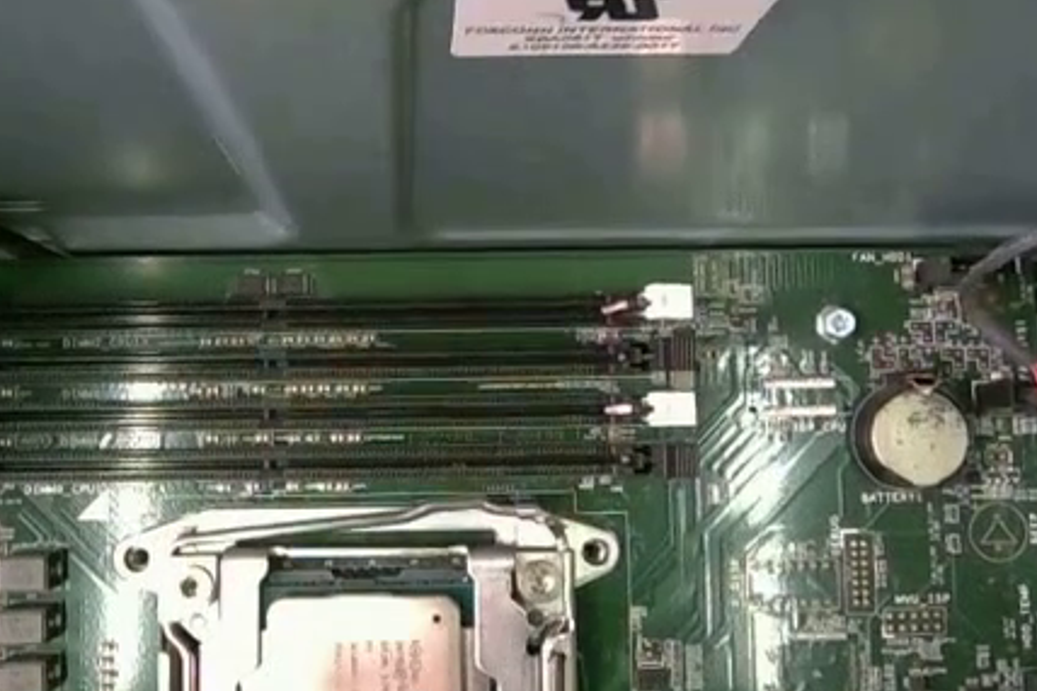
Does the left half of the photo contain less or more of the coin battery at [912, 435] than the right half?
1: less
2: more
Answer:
1
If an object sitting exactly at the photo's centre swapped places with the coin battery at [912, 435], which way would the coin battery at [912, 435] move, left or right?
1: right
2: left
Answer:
2
